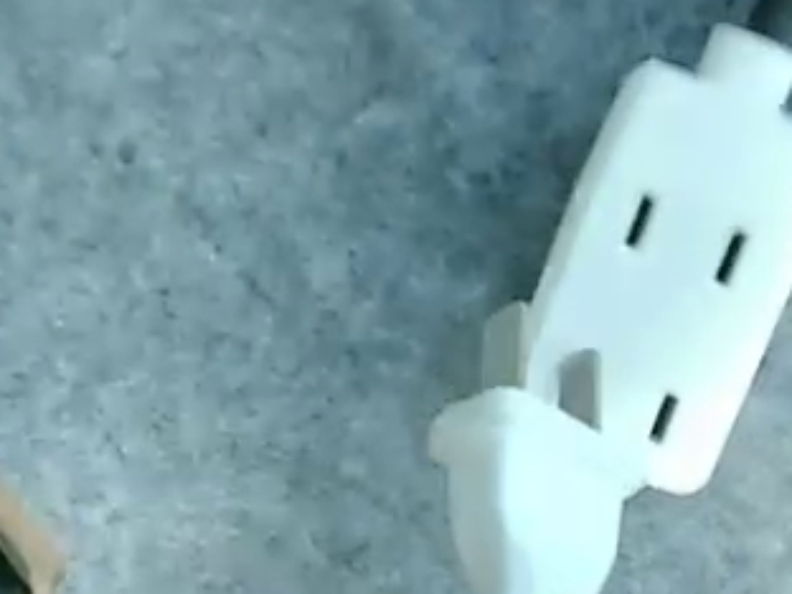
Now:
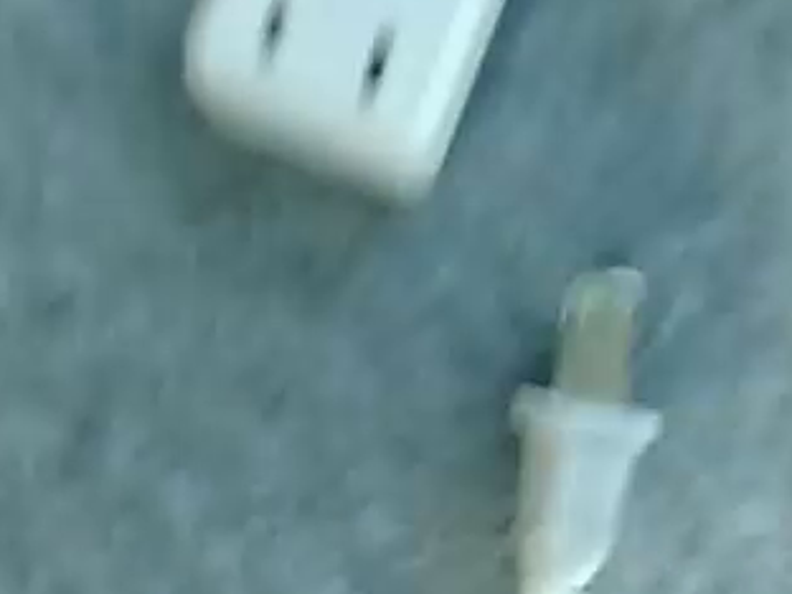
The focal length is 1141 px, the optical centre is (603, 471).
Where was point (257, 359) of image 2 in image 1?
hidden
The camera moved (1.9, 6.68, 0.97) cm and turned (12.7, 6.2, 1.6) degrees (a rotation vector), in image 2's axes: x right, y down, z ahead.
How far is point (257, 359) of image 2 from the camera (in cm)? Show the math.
Match in image 1: hidden, so can't triangulate
Depth by eye ≈ 15.5 cm
